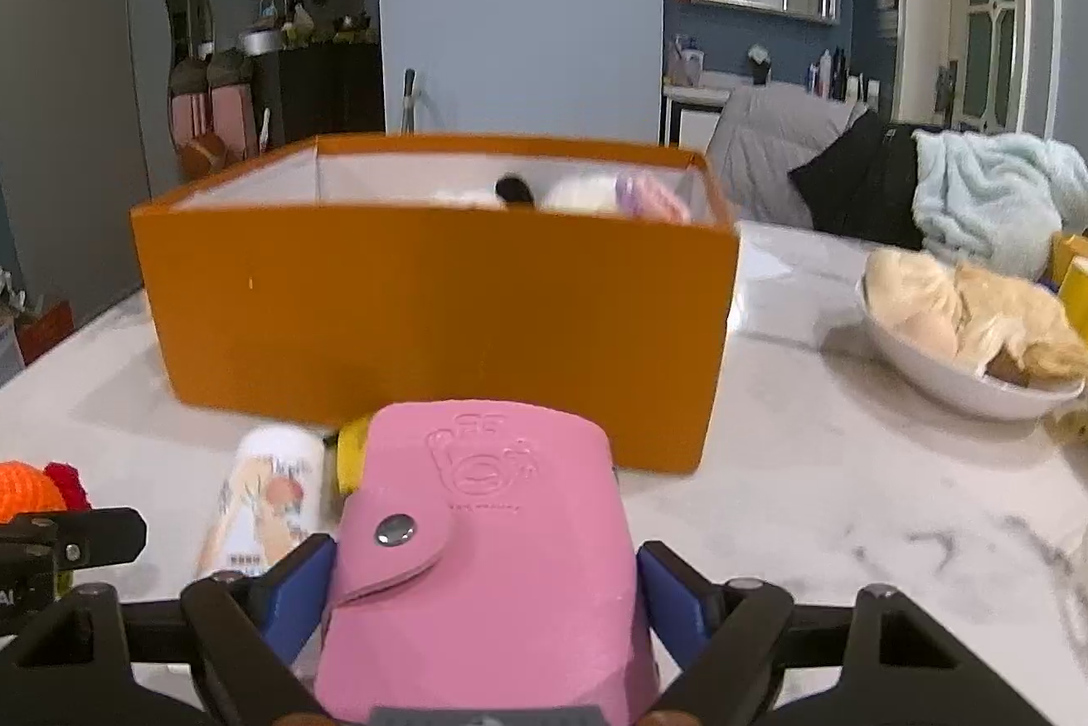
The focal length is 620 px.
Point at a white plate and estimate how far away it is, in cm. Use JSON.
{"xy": [976, 394], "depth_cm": 27.2}
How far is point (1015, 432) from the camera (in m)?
0.30
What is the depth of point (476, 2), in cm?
166.7
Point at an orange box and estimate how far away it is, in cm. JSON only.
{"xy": [317, 282], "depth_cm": 26.8}
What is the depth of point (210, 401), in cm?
32.8
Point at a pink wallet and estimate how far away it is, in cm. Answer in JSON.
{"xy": [483, 574], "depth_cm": 12.1}
